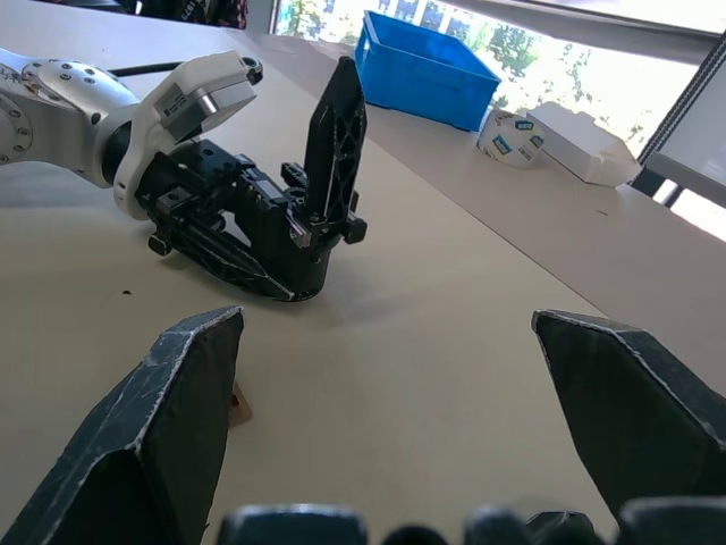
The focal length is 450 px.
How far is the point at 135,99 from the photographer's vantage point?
0.856 ft

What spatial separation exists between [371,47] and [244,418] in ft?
1.690

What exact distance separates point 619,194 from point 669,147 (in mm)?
189

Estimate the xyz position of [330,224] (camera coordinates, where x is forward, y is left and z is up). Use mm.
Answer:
(227, 18, 23)

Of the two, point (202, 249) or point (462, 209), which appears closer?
point (202, 249)

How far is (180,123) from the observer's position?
0.222 m

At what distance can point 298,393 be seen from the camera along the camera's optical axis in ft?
0.704

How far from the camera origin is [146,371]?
0.068 m

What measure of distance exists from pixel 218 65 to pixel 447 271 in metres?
0.204

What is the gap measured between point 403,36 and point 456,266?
56.3cm

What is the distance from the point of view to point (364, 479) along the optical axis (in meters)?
0.189

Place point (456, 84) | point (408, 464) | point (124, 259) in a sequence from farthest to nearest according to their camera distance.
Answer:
point (456, 84) → point (124, 259) → point (408, 464)

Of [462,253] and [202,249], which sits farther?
[462,253]

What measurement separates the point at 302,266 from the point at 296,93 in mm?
395

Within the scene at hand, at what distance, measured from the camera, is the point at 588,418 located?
83 millimetres

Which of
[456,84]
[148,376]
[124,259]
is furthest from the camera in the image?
[456,84]

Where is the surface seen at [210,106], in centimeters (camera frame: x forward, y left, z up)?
(21.4, 7.5, 8.0)

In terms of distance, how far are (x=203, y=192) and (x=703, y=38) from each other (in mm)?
856

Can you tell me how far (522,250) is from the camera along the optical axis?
1.297 feet

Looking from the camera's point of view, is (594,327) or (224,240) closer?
(594,327)

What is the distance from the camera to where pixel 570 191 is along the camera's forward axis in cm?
56.3

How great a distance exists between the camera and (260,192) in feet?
0.766

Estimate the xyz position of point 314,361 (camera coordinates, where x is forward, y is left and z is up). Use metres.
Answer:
(0.234, 0.026, -0.048)
